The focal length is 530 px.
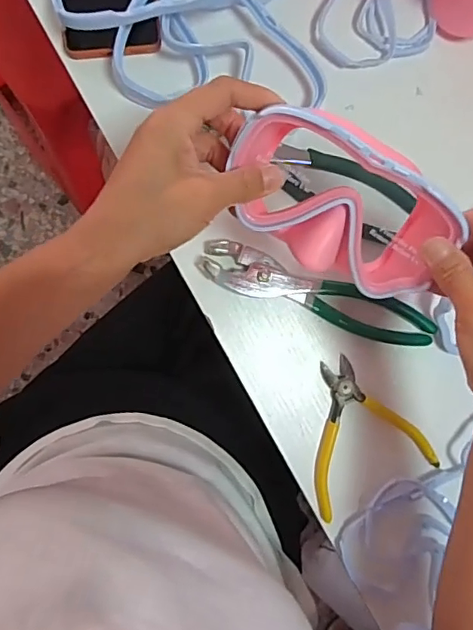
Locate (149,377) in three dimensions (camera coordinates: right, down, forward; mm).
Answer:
(-101, 71, 620)

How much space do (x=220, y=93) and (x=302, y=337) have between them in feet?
0.730

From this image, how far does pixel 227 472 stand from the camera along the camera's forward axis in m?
0.495

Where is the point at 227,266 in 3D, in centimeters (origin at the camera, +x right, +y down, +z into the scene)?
(-0.7, -4.1, 42.8)

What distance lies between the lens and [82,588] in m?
0.257

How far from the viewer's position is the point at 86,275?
27.7 centimetres

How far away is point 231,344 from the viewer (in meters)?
0.436

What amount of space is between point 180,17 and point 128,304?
1.182ft

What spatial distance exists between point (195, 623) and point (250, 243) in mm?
262

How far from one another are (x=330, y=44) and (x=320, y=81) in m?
0.046

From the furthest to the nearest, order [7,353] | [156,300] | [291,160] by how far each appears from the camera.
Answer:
1. [156,300]
2. [291,160]
3. [7,353]

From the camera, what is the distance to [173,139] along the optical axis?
0.272 meters

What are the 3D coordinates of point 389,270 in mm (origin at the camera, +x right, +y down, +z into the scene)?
(103, -31, 356)

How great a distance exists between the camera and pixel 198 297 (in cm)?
42.6

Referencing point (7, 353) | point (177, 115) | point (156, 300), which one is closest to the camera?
point (177, 115)

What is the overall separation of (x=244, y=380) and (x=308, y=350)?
58mm

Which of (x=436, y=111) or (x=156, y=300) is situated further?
(x=156, y=300)

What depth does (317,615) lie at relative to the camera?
486mm

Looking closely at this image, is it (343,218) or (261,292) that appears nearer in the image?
(343,218)

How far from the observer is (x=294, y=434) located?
1.455ft

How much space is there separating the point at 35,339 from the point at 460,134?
395 millimetres

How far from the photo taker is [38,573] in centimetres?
25.4

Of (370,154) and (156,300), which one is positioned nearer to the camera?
(370,154)
